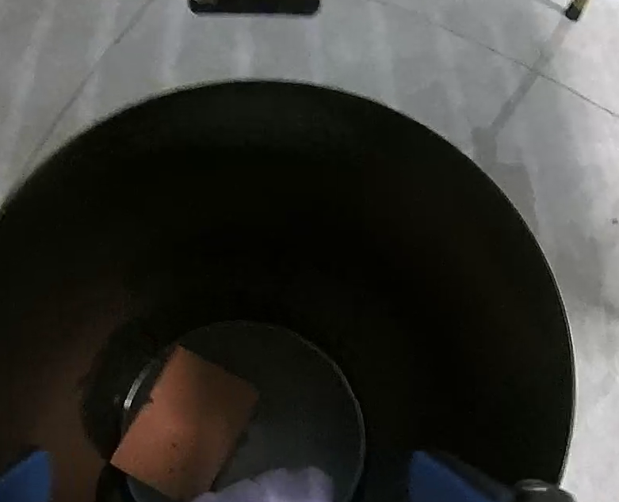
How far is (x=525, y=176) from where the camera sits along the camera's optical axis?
0.574 metres

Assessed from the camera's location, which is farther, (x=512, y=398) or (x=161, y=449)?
(x=161, y=449)

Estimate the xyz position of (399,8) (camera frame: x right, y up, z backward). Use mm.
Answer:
(111, 284, -649)

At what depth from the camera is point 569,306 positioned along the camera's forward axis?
52.2 centimetres

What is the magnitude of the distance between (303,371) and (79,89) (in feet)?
1.154

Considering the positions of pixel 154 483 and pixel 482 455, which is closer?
pixel 482 455

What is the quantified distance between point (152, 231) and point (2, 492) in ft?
0.646

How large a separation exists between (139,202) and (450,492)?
19.2 cm

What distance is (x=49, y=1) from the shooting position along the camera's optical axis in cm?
59.3

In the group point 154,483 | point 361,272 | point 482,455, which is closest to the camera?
point 482,455

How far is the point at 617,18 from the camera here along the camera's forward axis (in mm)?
724

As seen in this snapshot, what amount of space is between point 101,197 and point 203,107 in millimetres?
57

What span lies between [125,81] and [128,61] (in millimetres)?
29

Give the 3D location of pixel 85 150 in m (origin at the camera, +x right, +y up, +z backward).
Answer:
(-0.083, 0.039, -0.210)

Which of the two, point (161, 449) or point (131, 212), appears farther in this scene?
point (161, 449)

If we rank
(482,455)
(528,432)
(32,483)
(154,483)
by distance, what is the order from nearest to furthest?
1. (32,483)
2. (528,432)
3. (482,455)
4. (154,483)

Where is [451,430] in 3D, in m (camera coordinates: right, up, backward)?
(0.073, -0.088, -0.284)

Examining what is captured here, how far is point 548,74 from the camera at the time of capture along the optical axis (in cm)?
64.3

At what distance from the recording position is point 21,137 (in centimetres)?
51.6

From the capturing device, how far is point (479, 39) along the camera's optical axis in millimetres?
647

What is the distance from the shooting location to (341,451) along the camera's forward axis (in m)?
0.442

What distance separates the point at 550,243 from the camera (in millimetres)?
546

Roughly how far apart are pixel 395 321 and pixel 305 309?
0.098 m
